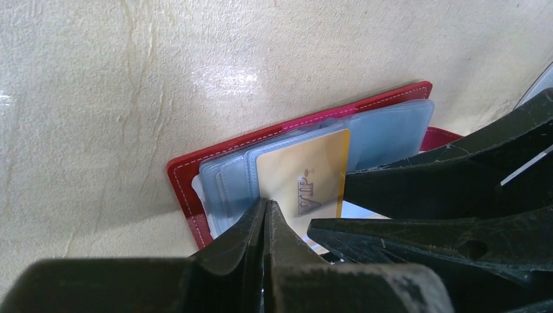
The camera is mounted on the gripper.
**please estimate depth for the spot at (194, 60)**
10.6 centimetres.

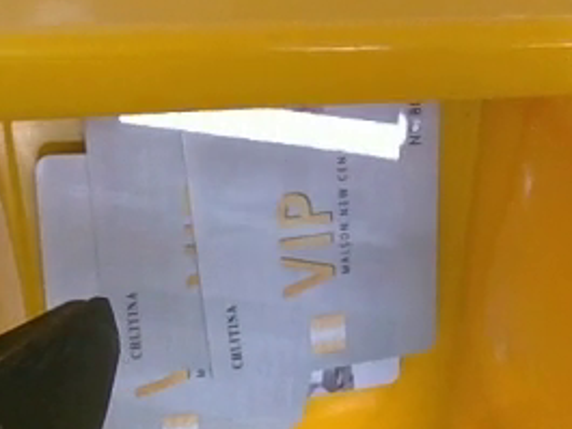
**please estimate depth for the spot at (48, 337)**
13.0 centimetres.

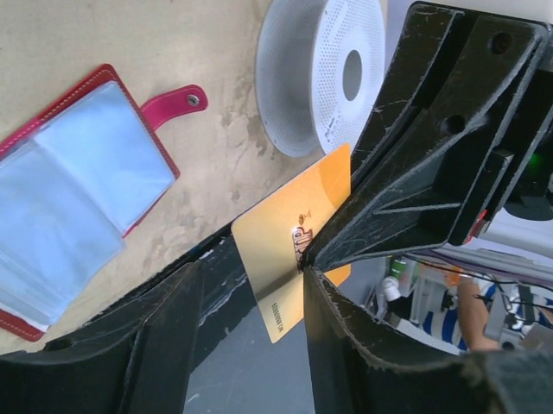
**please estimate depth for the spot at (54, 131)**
21.6 centimetres.

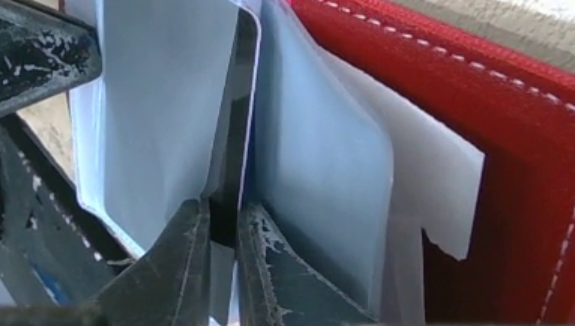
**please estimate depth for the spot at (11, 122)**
29.7 centimetres.

